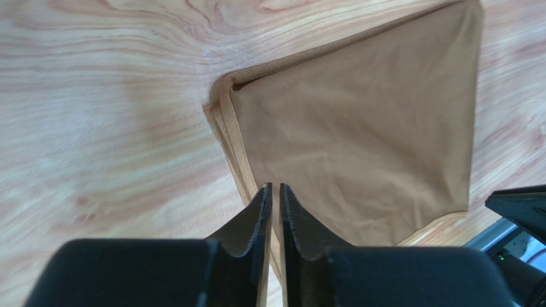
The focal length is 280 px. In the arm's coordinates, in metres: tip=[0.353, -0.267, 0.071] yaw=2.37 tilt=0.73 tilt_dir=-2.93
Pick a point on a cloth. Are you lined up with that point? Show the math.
Cloth: at (344, 118)
Going straight down, the gripper lands at: (241, 162)
Offset right in the image ≈ 0.088 m
Offset up in the image ≈ 0.026 m
Image right, in the arm's axes = (cos(yaw), sin(yaw)) = (cos(2.37), sin(2.37)) = (-0.717, 0.697)
Image up, in the arm's axes = (-sin(yaw), cos(yaw)) = (-0.697, -0.717)
Move = offset right × image right + offset up × image up = 0.088 × (-0.717, 0.697) + 0.026 × (-0.697, -0.717) = (-0.081, 0.043) m
Target = tip + move = (0.353, -0.267) + (-0.081, 0.043) = (0.272, -0.224) m
Length of the move = √((-0.081)² + 0.043²) = 0.092 m
Lined up (within 0.02 m)? 0.092 ≥ 0.02, so no
